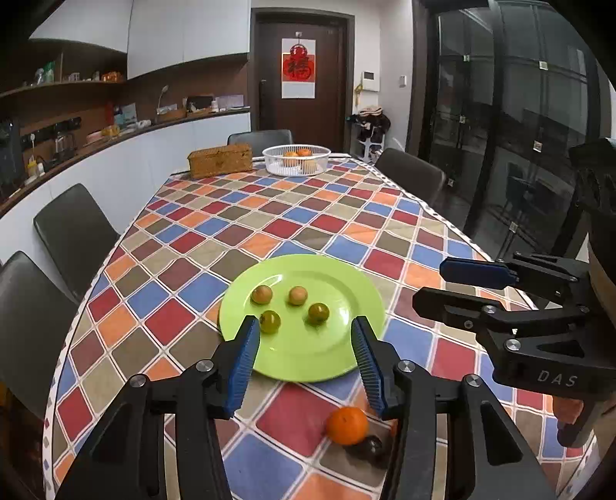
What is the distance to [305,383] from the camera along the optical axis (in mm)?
241

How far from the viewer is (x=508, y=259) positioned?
103.1 centimetres

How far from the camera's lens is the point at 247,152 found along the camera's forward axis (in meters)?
0.829

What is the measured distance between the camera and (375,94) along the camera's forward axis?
185.8 cm

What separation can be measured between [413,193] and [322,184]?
0.305m

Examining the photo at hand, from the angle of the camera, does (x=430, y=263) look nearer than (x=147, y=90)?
Yes

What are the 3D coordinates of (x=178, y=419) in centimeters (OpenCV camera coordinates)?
(-3.9, 4.8, 5.3)

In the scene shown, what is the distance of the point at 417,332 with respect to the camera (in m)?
0.293

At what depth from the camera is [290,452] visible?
17.7 centimetres

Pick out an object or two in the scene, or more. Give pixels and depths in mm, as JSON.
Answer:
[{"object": "door poster", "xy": [298, 68], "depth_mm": 1725}]

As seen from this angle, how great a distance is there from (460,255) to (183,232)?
632 mm

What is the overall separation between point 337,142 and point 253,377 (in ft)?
8.149

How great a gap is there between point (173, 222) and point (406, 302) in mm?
563

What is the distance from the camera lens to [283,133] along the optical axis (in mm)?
1186

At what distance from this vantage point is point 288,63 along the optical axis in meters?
1.674

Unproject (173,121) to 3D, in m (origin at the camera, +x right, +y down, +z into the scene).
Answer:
(-1.055, -1.118, 1.423)

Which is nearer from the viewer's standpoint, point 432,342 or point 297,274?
point 432,342
